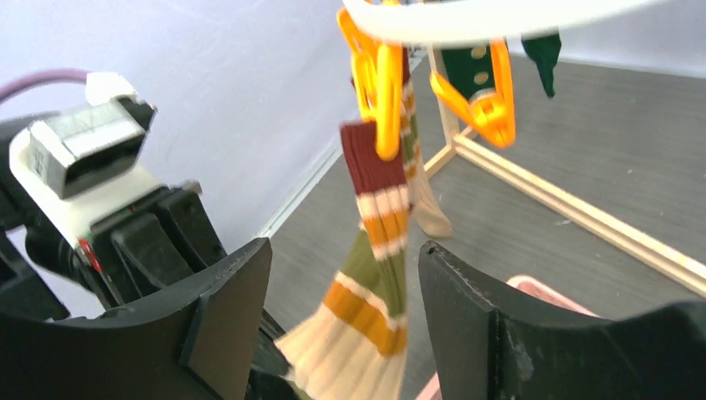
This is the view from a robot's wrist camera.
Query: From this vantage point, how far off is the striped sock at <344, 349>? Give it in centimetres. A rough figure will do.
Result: 20 cm
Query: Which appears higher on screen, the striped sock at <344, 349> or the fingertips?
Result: the fingertips
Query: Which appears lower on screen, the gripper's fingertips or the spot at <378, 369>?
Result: the spot at <378, 369>
